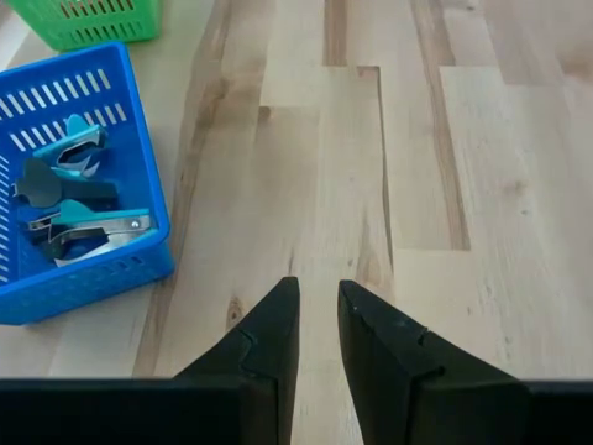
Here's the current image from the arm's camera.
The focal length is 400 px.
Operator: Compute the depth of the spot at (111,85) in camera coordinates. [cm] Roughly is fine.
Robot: 26 cm.
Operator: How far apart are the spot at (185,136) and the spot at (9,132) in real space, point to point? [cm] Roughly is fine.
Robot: 11 cm.
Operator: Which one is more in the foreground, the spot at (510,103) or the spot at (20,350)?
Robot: The spot at (20,350).
